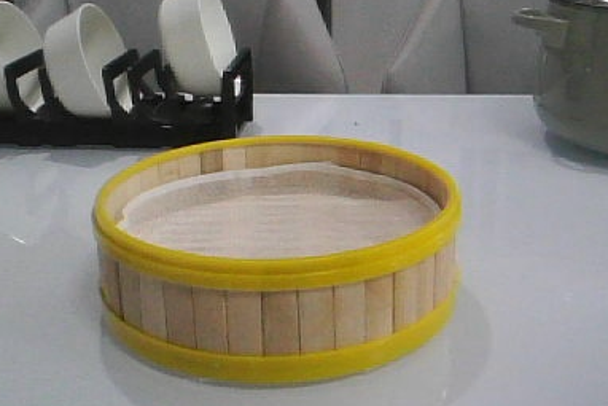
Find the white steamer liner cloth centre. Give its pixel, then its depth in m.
(250, 212), 0.543 m
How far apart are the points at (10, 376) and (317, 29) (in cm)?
72.5
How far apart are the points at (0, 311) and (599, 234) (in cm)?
41.7
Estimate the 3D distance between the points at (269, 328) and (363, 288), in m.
0.051
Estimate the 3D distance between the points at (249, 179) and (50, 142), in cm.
28.7
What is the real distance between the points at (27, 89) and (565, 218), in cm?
58.8
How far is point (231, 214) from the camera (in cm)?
54.0
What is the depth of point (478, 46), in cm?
108.3
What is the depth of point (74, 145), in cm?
76.3
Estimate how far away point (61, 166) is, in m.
0.736
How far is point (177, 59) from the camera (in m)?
0.732
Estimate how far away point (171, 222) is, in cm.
52.4
